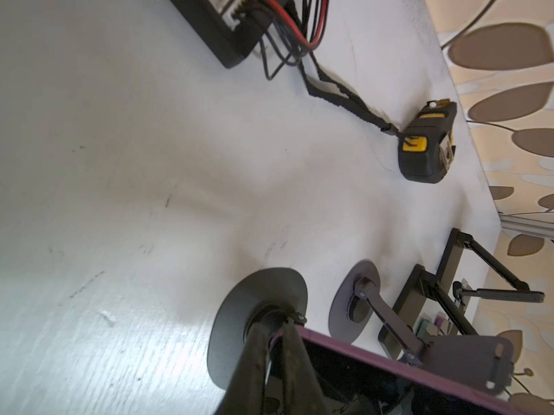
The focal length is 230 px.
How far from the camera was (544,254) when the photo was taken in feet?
2.15

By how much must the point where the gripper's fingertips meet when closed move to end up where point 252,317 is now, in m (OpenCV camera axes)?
(-0.015, 0.018, 0.060)

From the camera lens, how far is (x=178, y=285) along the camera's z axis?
123 mm

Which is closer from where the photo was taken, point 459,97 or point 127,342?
point 127,342

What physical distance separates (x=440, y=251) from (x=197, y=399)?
0.40m

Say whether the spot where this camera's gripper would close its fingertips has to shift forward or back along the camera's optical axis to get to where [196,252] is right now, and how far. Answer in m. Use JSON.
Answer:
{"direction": "forward", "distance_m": 0.031}

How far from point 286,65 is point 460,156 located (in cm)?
35.3

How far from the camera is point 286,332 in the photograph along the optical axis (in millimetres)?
87

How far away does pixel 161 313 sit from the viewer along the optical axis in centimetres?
11.9

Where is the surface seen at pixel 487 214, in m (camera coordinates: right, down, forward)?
(0.485, 0.015, 0.534)

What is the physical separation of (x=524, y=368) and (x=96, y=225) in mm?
985

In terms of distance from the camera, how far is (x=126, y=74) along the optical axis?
0.307 feet

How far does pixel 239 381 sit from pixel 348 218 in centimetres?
16.3

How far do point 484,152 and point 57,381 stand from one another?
0.64 m

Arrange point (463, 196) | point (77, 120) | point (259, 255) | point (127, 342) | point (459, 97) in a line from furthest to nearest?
point (463, 196), point (459, 97), point (259, 255), point (127, 342), point (77, 120)

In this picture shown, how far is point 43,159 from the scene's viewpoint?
0.08 metres

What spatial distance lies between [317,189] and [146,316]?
129mm

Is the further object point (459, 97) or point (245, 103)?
point (459, 97)

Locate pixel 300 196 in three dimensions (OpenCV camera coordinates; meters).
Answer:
(0.017, -0.007, 0.165)

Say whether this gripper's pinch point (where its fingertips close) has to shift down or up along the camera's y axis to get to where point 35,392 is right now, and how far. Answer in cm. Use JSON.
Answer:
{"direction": "down", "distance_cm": 2.0}

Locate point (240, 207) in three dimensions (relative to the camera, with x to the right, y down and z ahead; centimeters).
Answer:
(-2.2, 0.0, 13.7)

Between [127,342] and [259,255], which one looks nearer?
[127,342]

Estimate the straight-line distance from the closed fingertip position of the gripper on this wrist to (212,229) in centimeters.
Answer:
6.2

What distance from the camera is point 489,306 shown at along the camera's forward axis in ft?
2.30

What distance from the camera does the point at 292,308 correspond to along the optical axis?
17.6cm

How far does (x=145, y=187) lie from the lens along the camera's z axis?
105mm

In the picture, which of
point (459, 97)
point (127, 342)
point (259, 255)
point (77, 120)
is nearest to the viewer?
point (77, 120)
